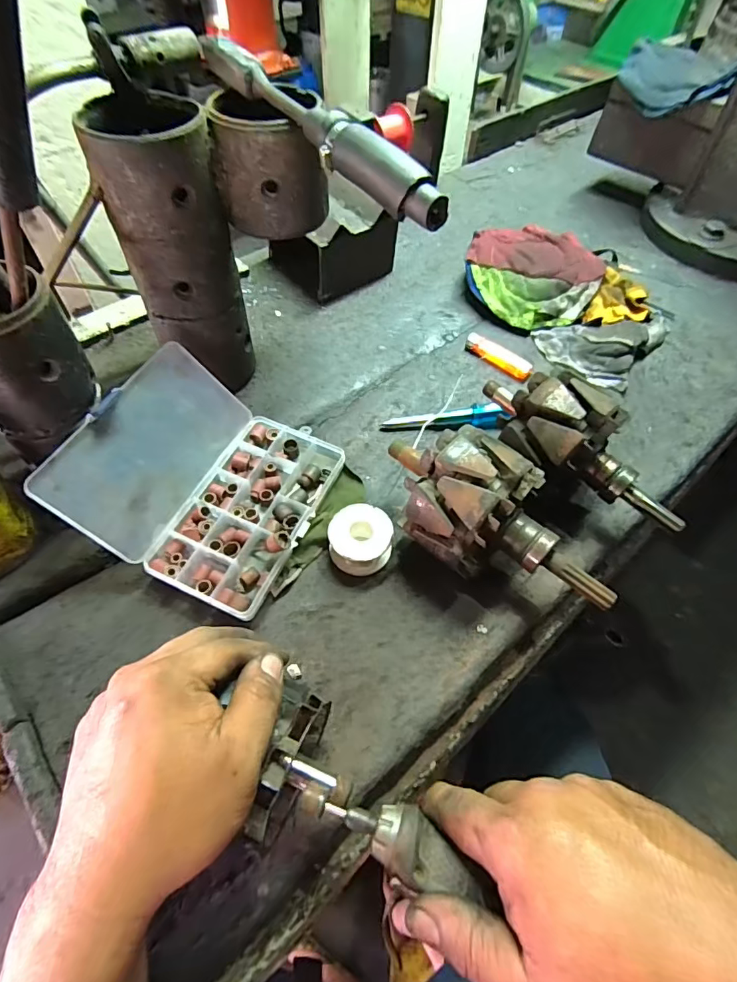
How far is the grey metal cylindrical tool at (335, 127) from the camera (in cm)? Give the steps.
Edges: (206, 36), (447, 221)
Actual span across the view: about 20.4 cm
Span in the image = sqrt((447 - 206)^2 + (221 - 36)^2) = 304 px
Focal length: about 480 px
Depth = focal length * actual span / span in the image = 480 * 20.4 / 304 = 32.2 cm
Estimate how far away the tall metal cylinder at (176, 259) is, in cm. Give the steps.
Edges: (135, 93), (232, 392)
Actual span across the view: about 28.4 cm
Span in the image = sqrt((232 - 135)^2 + (392 - 93)^2) = 314 px
Depth = focal length * actual span / span in the image = 480 * 28.4 / 314 = 43.4 cm
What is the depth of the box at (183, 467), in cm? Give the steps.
Edges: (87, 416), (293, 551)
Actual span across the view: about 20.5 cm
Span in the image = sqrt((293 - 87)^2 + (551 - 416)^2) = 246 px
Depth = focal length * actual span / span in the image = 480 * 20.5 / 246 = 40.0 cm
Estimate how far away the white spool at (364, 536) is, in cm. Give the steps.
Edges: (361, 503), (361, 577)
Actual span across the view: about 6.4 cm
Span in the image = 577 - 503 = 74 px
Depth = focal length * actual span / span in the image = 480 * 6.4 / 74 = 41.5 cm
